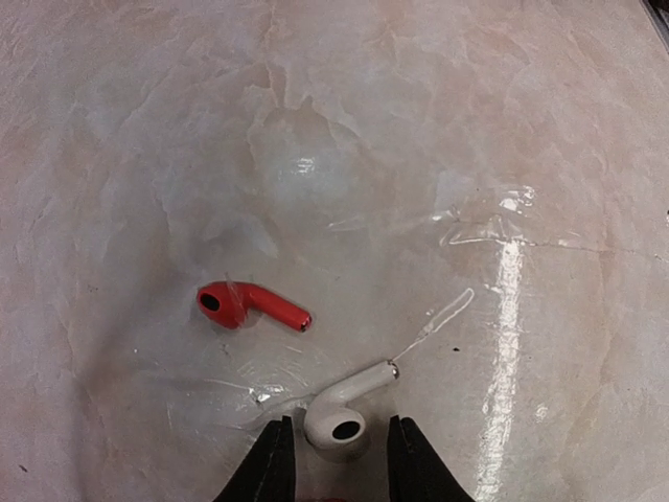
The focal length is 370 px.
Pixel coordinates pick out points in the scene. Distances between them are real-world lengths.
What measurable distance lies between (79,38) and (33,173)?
94 millimetres

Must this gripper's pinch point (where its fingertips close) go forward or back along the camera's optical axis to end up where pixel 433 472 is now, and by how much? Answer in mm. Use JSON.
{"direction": "back", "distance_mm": 30}

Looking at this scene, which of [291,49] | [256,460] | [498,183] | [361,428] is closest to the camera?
[256,460]

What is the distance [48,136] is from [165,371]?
0.428ft

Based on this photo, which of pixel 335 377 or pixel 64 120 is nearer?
pixel 335 377

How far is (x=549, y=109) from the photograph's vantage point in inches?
4.86

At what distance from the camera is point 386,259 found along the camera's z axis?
0.363ft

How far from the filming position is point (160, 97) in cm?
13.4

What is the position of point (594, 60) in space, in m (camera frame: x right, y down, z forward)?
(0.125, -0.093, 0.131)

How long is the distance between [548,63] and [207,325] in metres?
0.173

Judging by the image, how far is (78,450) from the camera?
0.318 ft

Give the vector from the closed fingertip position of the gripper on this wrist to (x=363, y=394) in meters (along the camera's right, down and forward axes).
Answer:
(0.007, -0.010, 0.005)

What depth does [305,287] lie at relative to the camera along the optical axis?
110 mm

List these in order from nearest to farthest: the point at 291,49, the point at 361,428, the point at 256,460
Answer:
the point at 256,460, the point at 361,428, the point at 291,49

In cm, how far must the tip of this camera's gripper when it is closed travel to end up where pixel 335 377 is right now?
1.7

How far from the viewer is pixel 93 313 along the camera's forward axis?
0.110 m

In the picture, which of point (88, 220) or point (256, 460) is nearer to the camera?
point (256, 460)

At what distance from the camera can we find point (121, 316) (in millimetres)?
110

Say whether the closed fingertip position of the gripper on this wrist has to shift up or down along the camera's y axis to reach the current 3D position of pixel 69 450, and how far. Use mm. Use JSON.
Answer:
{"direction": "down", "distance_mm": 22}

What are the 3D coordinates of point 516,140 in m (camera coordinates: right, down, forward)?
(0.066, -0.040, 0.120)

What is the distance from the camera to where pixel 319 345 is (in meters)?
0.105

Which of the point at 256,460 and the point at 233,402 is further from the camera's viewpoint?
the point at 233,402

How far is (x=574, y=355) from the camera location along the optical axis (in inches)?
3.88

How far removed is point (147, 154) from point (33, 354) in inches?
3.63

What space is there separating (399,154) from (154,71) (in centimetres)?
11.6

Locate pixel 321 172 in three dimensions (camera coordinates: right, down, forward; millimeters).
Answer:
(-5, -26, 120)

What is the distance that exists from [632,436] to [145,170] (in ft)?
0.666
